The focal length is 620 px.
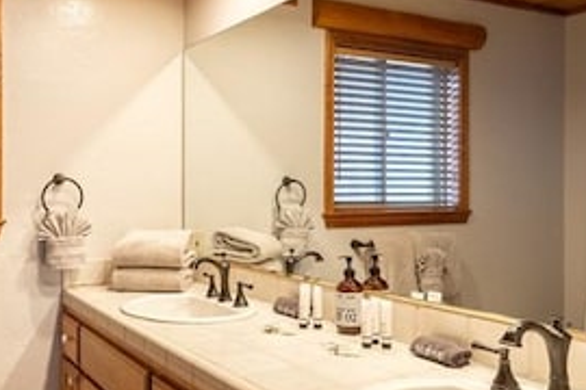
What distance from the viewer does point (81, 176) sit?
237cm

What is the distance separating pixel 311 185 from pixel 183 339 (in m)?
0.73

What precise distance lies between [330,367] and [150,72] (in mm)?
1640

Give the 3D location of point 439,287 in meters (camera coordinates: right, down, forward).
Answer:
(0.35, 0.23, 1.60)

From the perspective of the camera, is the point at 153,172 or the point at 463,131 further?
the point at 153,172

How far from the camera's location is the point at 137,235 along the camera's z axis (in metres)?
2.32

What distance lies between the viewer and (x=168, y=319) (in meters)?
1.77

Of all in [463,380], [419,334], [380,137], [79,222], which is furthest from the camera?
[79,222]

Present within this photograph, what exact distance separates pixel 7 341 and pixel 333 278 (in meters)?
1.25

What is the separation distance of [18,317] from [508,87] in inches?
71.3

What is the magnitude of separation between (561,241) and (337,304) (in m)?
0.57

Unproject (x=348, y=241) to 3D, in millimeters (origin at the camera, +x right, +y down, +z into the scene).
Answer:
(149, 139, 1883)

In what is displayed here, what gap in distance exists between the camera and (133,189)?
8.23ft

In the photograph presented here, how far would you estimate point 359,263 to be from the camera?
1822 millimetres

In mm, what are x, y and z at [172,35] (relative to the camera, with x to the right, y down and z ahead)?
(-530, -686, 2623)

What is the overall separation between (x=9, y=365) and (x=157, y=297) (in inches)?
25.3

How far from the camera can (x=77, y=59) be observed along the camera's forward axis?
7.74ft

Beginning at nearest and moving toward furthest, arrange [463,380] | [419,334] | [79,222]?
[463,380] → [419,334] → [79,222]

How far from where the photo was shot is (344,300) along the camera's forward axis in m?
1.68

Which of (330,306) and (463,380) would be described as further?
(330,306)

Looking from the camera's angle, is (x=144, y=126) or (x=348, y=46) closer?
(x=348, y=46)

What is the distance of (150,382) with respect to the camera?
60.6 inches

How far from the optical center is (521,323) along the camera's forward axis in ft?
4.04
